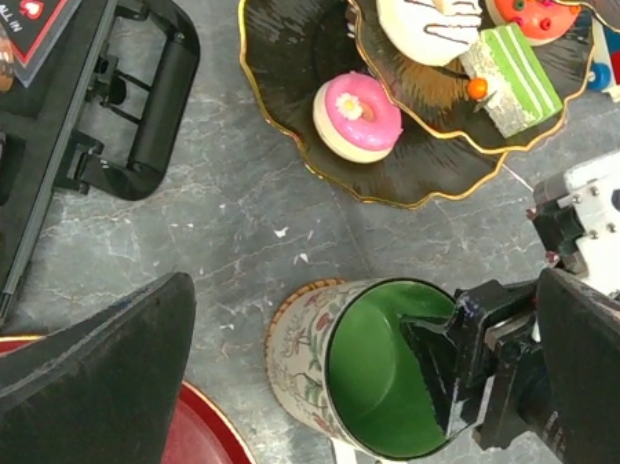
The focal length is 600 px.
**Question:** What's the approach distance from the fingertips to the three-tier stand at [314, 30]? Answer in a sentence.
**Answer:** Looking down the gripper's axis, the fingertips are behind the three-tier stand by 12.8 inches.

**Question:** How deep is the green-lined mug relative to the fingertips, in the gripper's pointing direction? Answer in a sentence.
**Answer:** For the fingertips to be even with the green-lined mug, the arm must advance 4.3 inches.

**Question:** Before grasping the three-tier stand, does the gripper need to go left? (Y/N)
**Answer:** Y

